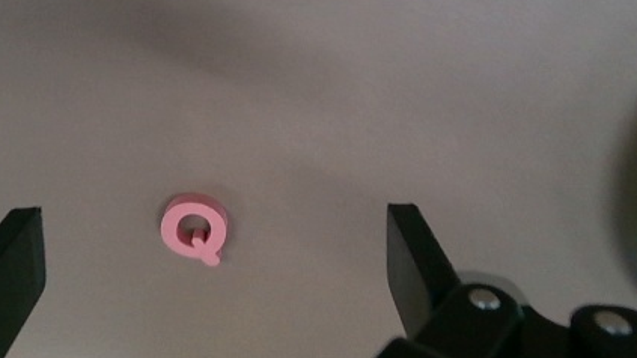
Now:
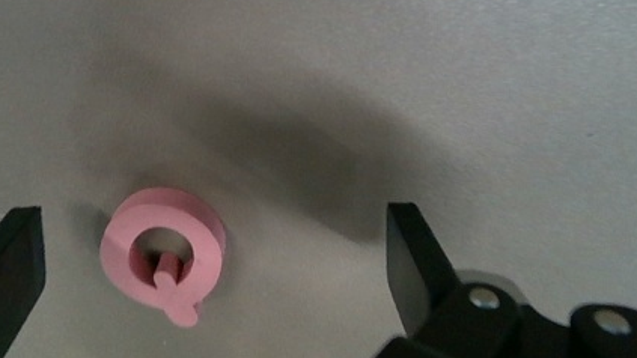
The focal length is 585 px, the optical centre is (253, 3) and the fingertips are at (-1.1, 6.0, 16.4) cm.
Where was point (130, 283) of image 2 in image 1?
[178, 245]
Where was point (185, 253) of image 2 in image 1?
[207, 226]
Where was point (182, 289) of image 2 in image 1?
[208, 246]
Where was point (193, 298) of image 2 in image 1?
[215, 250]
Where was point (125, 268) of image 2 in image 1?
[174, 237]
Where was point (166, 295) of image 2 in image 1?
[200, 250]
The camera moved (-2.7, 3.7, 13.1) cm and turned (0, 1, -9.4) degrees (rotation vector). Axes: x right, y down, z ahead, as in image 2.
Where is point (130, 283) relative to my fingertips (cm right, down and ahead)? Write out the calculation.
In image 1: (178, 245)
Lens distortion: small
Without the rotation = (178, 245) rotated by (0, -1, 9.4) degrees = (129, 229)
Disparity in y = 229 - 283 = -54 px
Pixels from centre = 229 - 3 = 226 px
Depth = (focal length * move down - pixels from centre * move ahead) / disparity = (585 * 3.7 - 226 * 13.1) / (-54) = (2164.5 - 2960.6) / (-54) = -796.1 / (-54) = 14.7 cm
Right of the camera = (x - centre x) * depth / focal length = (130 - 253) * 14.7 / 585 = -3.1 cm
Down from the camera = (y - centre y) * depth / focal length = (283 - 3) * 14.7 / 585 = 7.0 cm
From the fingertips = (right, down, depth) - fingertips = (-3.1, 7.0, 14.7) - (-1.1, 6.0, 16.4) = (-2.0, 1.0, -1.7) cm
Would closing now pinch that exact spot? maybe
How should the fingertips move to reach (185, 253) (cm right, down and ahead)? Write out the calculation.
In image 1: (207, 226)
Lens distortion: small
Without the rotation = (207, 226) rotated by (0, -1, 9.4) degrees = (161, 215)
Disparity in y = 215 - 253 = -38 px
Pixels from centre = 215 - 3 = 212 px
Depth = (focal length * move down - pixels from centre * move ahead) / disparity = (585 * 3.7 - 212 * 13.1) / (-38) = (2164.5 - 2777.2) / (-38) = -612.7 / (-38) = 16.1 cm
Right of the camera = (x - centre x) * depth / focal length = (185 - 253) * 16.1 / 585 = -1.9 cm
Down from the camera = (y - centre y) * depth / focal length = (253 - 3) * 16.1 / 585 = 6.9 cm
From the fingertips = (right, down, depth) - fingertips = (-1.9, 6.9, 16.1) - (-1.1, 6.0, 16.4) = (-0.8, 0.9, -0.3) cm
Would closing now pinch that exact spot? maybe
